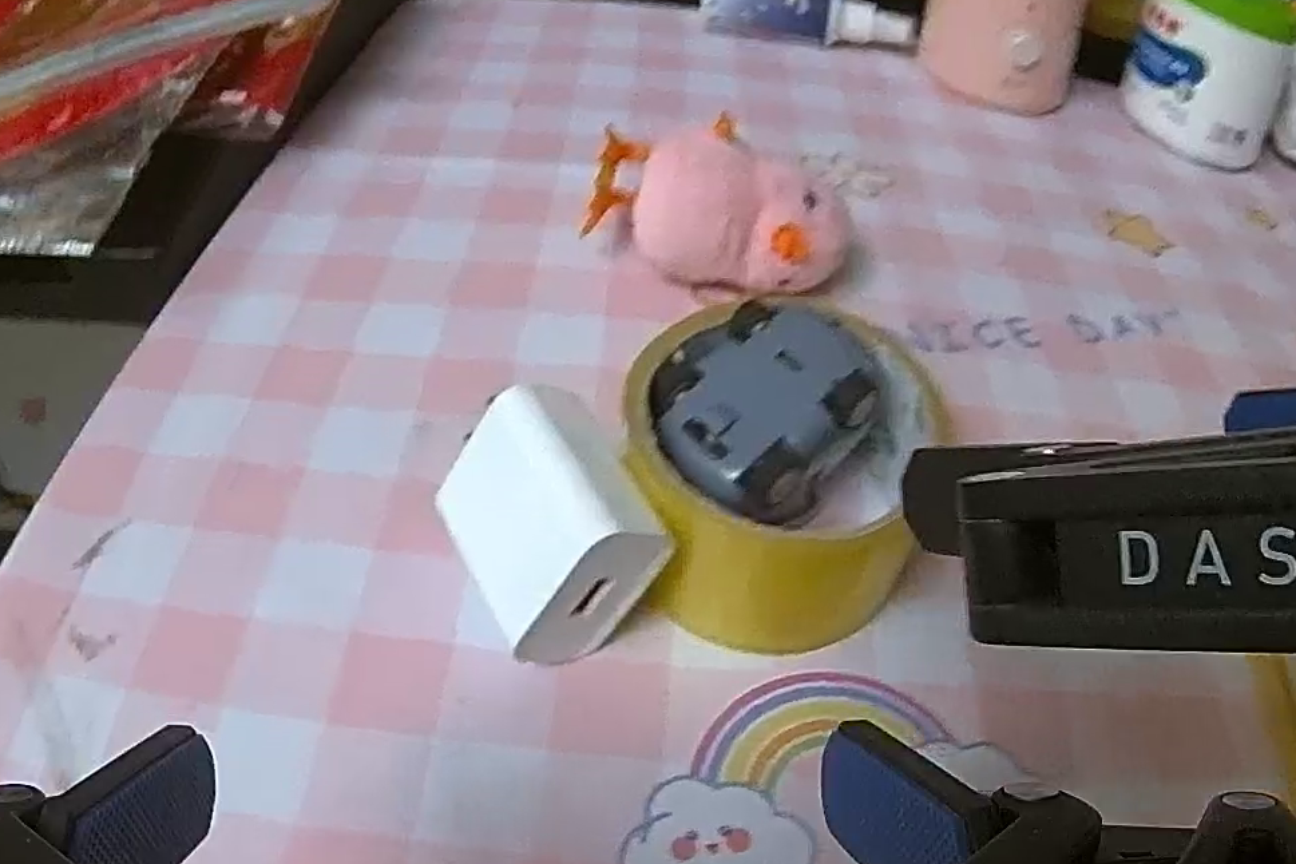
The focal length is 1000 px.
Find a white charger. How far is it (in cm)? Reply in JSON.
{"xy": [558, 539], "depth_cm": 21.7}
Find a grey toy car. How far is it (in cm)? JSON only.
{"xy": [767, 400], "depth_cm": 24.2}
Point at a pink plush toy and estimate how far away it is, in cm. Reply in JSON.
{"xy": [714, 213], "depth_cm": 31.1}
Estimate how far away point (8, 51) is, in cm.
38.9
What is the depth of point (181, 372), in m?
0.315
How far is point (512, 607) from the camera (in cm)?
22.9
